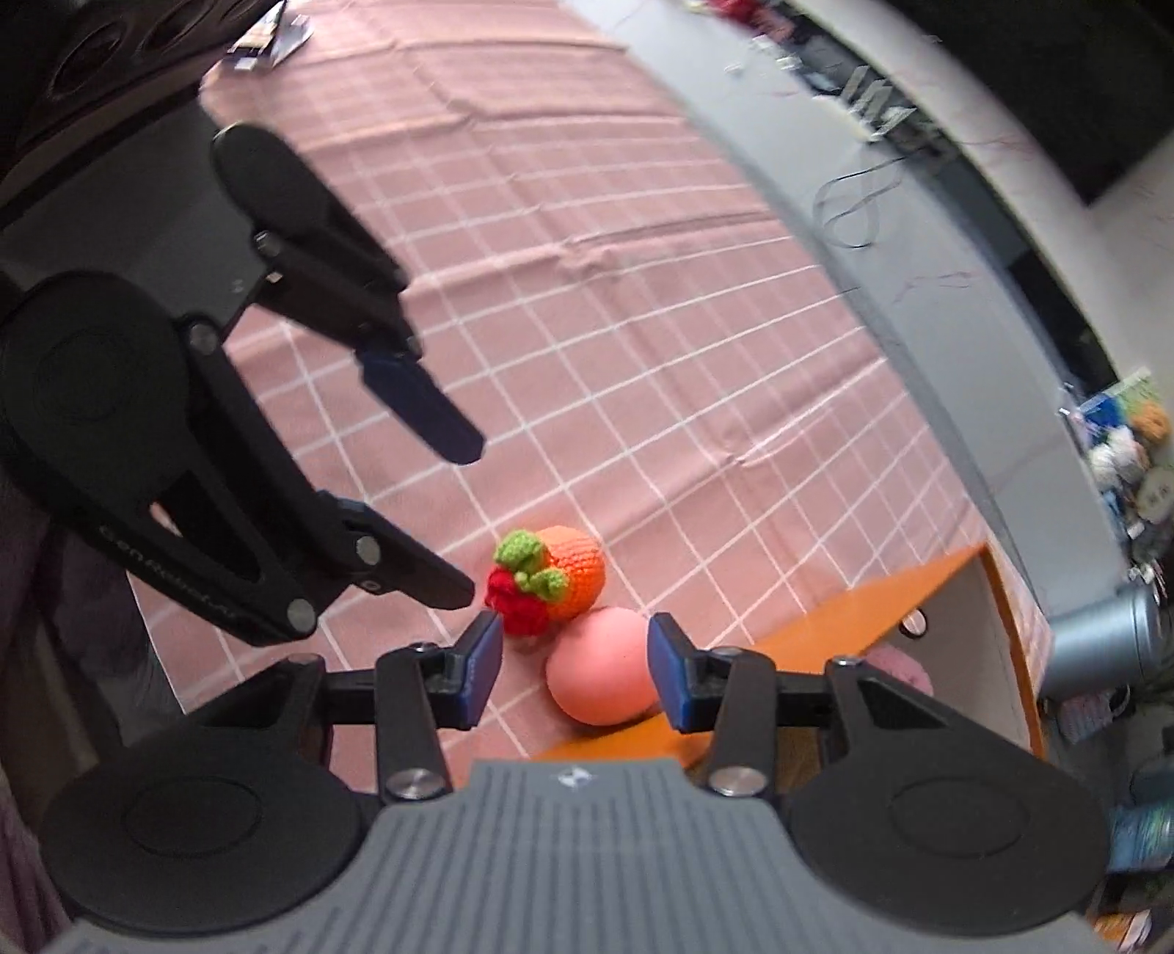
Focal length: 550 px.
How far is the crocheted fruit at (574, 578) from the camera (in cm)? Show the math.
Actual span ≈ 3.9 cm
Endpoints: (567, 528), (580, 613)
Span in the image = √((580 - 567)² + (613 - 528)²) = 86 px
Distance = focal length · actual span / span in the image = 550 · 3.9 / 86 = 24.9 cm
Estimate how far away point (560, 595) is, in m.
0.227
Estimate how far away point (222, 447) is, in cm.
10.3
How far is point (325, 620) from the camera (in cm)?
22.4
